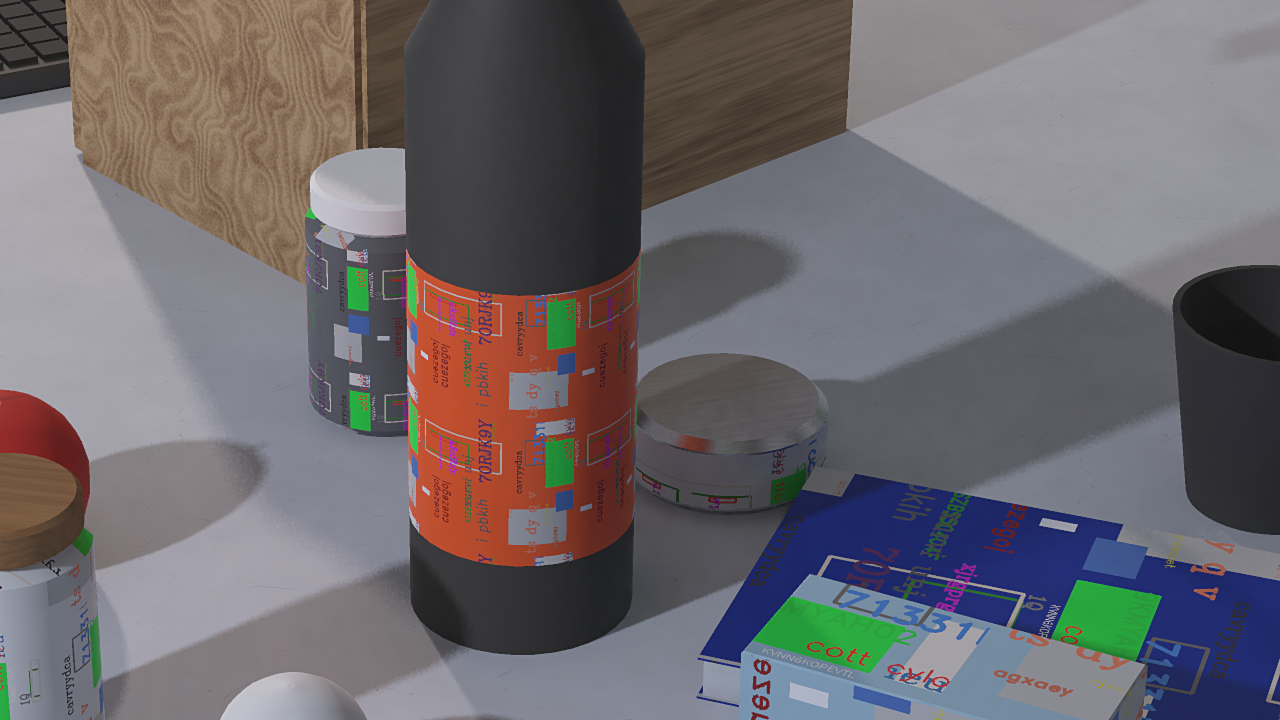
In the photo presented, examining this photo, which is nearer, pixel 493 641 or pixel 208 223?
pixel 493 641

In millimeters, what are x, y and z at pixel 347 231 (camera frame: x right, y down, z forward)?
(-121, -53, 1404)

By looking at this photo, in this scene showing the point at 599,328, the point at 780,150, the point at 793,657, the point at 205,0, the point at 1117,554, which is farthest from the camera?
the point at 780,150

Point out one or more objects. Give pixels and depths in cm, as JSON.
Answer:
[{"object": "can", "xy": [728, 433], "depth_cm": 138.8}]

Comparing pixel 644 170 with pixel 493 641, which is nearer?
pixel 493 641

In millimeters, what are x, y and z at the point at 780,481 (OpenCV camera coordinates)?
(58, 50, 1393)

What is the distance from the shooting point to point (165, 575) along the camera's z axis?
1347mm

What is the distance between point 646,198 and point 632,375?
15.16 inches

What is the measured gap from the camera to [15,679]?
45.98 inches

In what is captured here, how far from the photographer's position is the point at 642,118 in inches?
48.72

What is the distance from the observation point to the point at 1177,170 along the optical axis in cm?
171.1

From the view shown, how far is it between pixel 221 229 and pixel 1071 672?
0.592 metres

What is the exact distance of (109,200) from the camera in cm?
165.3

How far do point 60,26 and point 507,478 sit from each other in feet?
2.088

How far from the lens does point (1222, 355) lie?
4.439 ft

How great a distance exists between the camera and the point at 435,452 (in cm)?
127.5

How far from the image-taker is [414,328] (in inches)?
49.77

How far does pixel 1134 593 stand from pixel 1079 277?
313 millimetres
